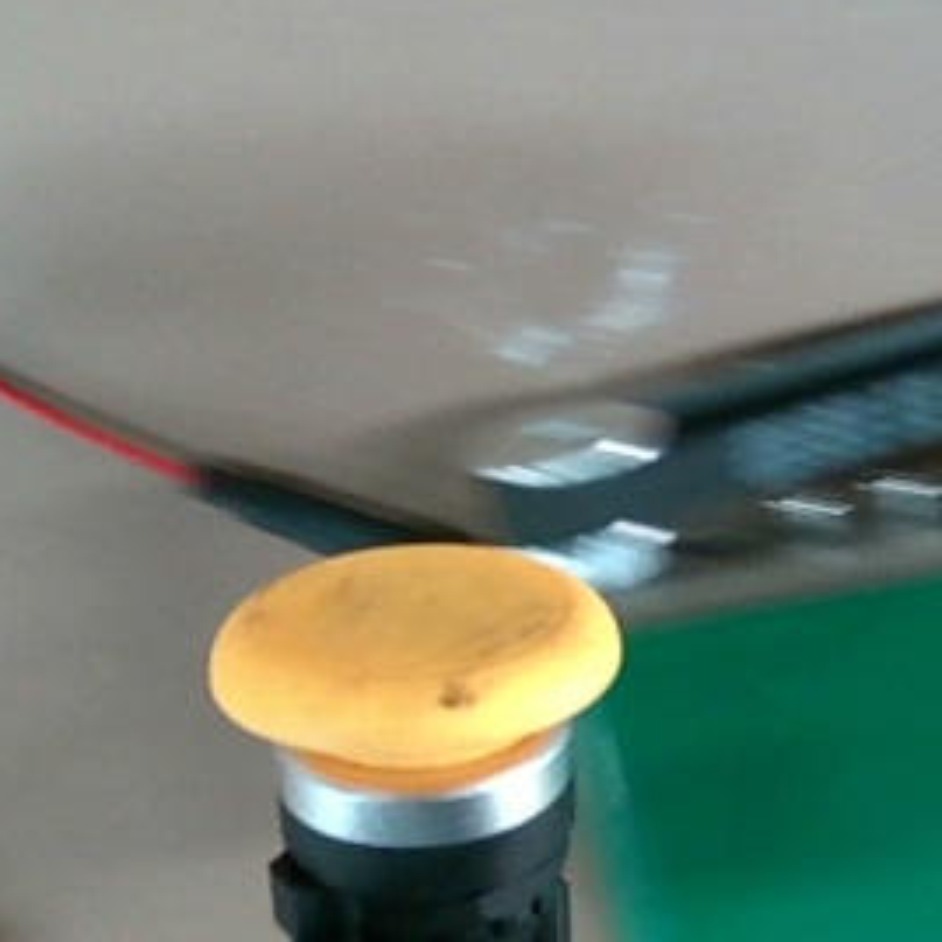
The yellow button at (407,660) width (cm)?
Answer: 3.9 cm
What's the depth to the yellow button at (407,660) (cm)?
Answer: 12.5 cm
